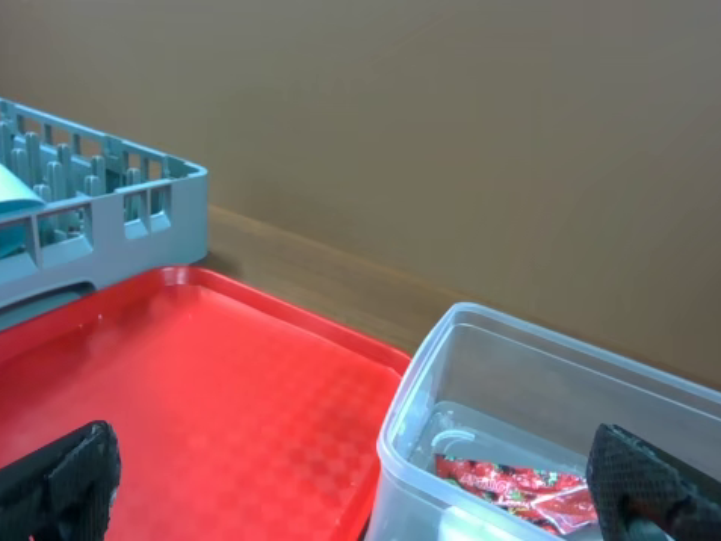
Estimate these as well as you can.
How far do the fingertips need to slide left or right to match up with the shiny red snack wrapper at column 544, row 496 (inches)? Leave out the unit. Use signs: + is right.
5

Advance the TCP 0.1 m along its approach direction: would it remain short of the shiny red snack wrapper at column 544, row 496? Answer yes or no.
Yes.

